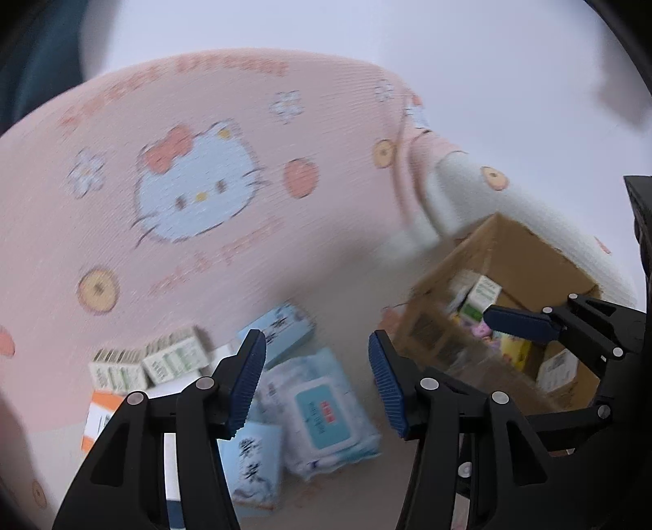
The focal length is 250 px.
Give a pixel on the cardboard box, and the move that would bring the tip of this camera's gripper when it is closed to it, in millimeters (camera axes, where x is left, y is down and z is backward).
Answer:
(513,248), offset (-342, -70, -220)

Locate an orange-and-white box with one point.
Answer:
[100, 412]

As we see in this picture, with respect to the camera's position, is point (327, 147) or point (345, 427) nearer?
point (345, 427)

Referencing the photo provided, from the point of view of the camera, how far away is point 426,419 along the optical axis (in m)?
0.062

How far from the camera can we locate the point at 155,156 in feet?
0.825

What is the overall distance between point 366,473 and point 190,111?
0.545m

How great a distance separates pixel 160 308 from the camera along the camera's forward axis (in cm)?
30.4

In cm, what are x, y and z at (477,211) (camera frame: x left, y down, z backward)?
(-29.7, -11.0, -40.5)

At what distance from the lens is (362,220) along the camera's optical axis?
49.9 centimetres

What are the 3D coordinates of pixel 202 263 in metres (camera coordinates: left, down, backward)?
(0.173, -0.008, -0.330)

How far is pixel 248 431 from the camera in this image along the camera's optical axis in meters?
0.224

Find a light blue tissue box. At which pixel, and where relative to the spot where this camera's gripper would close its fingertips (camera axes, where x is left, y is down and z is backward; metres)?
(281, 326), offset (0.060, 0.050, -0.225)

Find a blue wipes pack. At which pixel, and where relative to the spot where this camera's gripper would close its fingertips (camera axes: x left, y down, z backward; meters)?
[326, 412], offset (-0.004, 0.136, -0.131)

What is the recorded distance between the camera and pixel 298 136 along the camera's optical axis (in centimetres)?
38.2

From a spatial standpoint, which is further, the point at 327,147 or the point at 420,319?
the point at 327,147

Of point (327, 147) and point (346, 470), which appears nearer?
point (346, 470)

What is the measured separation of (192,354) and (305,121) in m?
0.411

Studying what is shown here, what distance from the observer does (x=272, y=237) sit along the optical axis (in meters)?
0.394

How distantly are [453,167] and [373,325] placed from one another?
1.122 feet

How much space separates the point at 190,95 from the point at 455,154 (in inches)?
19.11

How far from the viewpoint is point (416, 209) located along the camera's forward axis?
50.5 cm
